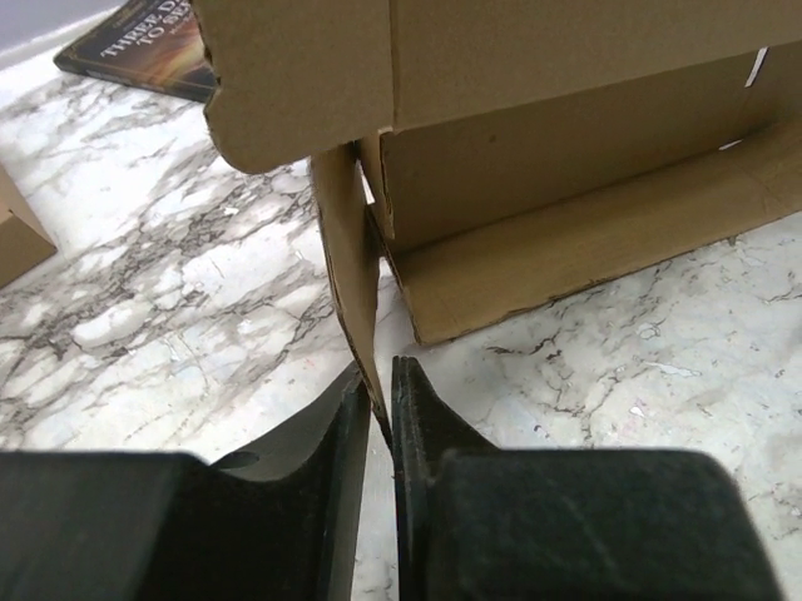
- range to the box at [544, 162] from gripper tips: 11.0 centimeters
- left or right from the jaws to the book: left
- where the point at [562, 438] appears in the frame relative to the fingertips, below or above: below
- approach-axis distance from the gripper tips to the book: 31.4 centimeters
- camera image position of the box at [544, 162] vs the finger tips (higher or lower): higher
